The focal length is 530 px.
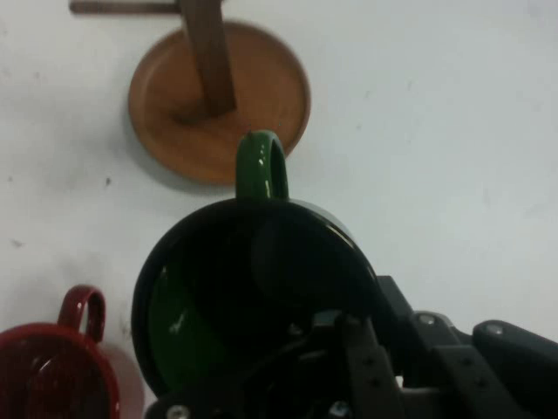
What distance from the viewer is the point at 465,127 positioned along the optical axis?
45.4 cm

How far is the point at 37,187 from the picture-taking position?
0.43 meters

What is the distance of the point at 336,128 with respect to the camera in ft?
1.48

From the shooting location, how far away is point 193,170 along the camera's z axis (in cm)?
42.5

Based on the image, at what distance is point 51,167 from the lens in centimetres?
43.7

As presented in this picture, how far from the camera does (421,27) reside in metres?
0.48

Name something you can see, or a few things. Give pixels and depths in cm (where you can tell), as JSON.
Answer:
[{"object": "green mug", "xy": [252, 288]}, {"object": "red mug", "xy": [53, 370], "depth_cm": 38.2}]

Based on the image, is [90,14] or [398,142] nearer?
[90,14]

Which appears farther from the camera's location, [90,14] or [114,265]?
[114,265]

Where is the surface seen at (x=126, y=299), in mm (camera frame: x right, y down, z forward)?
(-117, 70, 408)

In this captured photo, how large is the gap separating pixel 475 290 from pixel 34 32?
0.44 metres

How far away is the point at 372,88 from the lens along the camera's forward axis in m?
0.46

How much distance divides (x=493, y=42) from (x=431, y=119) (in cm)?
10.0

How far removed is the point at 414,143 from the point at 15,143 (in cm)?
33.4

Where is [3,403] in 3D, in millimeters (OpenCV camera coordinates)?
(-183, 129, 353)

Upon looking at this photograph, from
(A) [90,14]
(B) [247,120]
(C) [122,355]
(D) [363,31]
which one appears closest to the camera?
(A) [90,14]

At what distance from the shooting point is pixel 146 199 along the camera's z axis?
430 millimetres

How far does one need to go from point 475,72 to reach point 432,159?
0.308 feet
